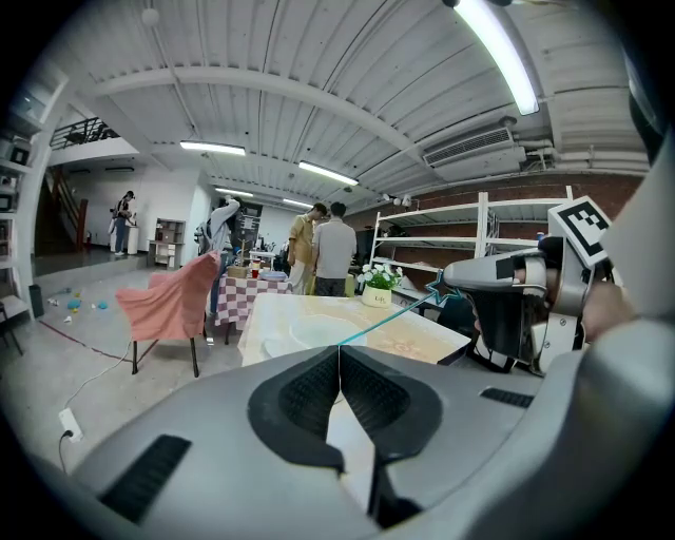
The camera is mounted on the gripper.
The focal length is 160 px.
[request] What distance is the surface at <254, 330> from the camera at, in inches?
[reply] 12 in
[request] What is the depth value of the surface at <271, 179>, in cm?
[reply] 394 cm
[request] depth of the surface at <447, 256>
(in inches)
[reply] 91 in
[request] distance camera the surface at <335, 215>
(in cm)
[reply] 173 cm
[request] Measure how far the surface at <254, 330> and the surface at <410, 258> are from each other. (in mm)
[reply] 3176 mm
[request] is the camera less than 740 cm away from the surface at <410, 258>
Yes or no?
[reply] yes
